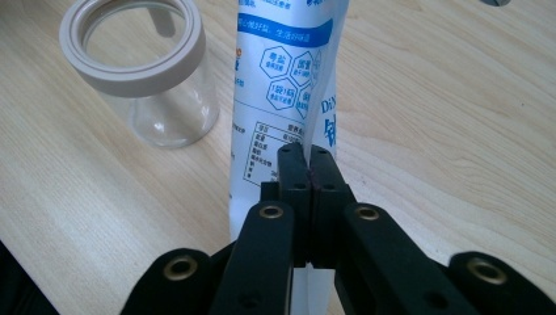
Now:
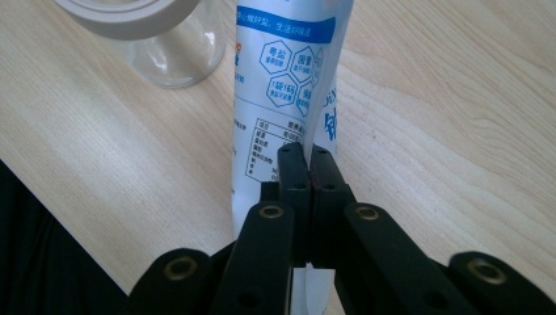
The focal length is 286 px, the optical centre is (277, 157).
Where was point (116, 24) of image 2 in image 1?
[126, 82]
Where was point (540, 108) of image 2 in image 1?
[510, 146]
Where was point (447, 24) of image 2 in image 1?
[412, 83]
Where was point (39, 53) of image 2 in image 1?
[48, 125]
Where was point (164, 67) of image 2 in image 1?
[162, 129]
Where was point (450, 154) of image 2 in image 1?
[439, 193]
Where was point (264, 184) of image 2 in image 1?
on the gripper
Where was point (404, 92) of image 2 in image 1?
[385, 140]
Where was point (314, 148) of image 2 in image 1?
on the gripper
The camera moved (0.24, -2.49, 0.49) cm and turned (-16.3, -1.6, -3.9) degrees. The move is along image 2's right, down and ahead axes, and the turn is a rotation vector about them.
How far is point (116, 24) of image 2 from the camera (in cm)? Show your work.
Match in image 1: (126, 82)
Lens distortion: small
With the camera's turn undone = (126, 82) rotated by (16.3, 1.6, 3.9) degrees = (126, -25)
Disparity in y = -25 - 24 = -49 px
Pixels from centre = -25 - 157 = -182 px
Depth = (focal length × move down - pixels from centre × move ahead) / disparity = (286 × (-2.49) - (-182) × 0.49) / (-49) = (-712.14 - (-89.18)) / (-49) = -622.96 / (-49) = 12.7 cm
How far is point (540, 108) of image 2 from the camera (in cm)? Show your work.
Match in image 1: (510, 146)
Lens distortion: small
With the camera's turn undone = (510, 146) rotated by (16.3, 1.6, 3.9) degrees = (538, 78)
Disparity in y = 78 - 108 = -30 px
Pixels from centre = 78 - 157 = -79 px
Depth = (focal length × move down - pixels from centre × move ahead) / disparity = (286 × (-2.49) - (-79) × 0.49) / (-30) = (-712.14 - (-38.71)) / (-30) = -673.43 / (-30) = 22.4 cm
